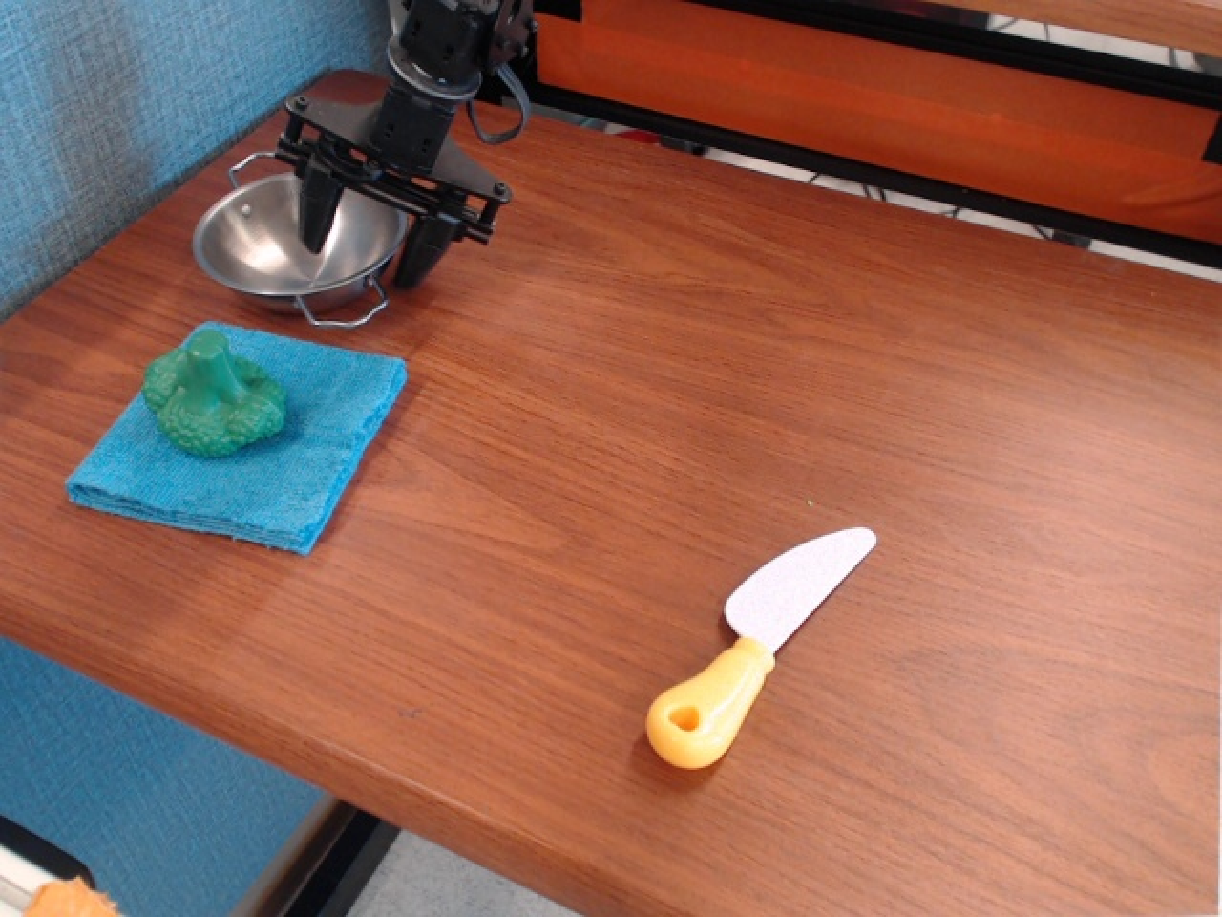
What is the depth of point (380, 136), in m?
0.492
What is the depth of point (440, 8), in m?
0.452
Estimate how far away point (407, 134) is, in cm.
49.1
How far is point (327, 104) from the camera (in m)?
0.504
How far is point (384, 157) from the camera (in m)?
0.499
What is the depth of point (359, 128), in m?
0.503
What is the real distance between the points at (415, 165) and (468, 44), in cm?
6.5
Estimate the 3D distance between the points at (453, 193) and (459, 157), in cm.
1.7
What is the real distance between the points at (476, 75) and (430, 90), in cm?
2.8
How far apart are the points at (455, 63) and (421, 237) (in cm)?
8.9
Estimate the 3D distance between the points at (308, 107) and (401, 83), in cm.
5.0
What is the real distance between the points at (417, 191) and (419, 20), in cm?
8.5
